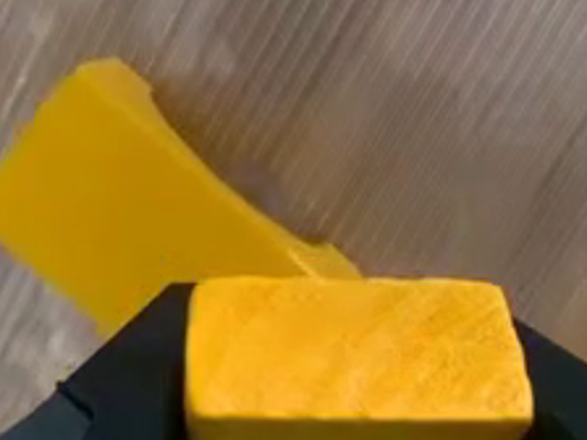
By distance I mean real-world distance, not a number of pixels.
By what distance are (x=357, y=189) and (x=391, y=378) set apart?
76mm

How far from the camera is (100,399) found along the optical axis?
2.87 inches

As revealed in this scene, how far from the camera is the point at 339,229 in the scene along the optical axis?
15.2cm

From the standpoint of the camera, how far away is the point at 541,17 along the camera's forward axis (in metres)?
0.14

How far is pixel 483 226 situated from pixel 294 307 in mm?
80

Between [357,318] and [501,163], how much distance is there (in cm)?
7.9

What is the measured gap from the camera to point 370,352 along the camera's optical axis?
7.5 centimetres

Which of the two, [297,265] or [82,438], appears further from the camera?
[297,265]

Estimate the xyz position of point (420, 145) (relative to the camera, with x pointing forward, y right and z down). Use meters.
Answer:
(0.145, 0.021, -0.013)

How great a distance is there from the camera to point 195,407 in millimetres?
70

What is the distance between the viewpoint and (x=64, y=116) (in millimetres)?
123

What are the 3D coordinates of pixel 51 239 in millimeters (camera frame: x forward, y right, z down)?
(126, -36, 3)

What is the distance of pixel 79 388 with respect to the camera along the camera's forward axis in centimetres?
7.4

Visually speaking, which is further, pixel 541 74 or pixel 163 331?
pixel 541 74

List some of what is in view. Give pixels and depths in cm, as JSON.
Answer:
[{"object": "block", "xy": [355, 352], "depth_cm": 7.5}]

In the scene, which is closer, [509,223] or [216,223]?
[216,223]

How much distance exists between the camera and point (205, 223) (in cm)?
12.6
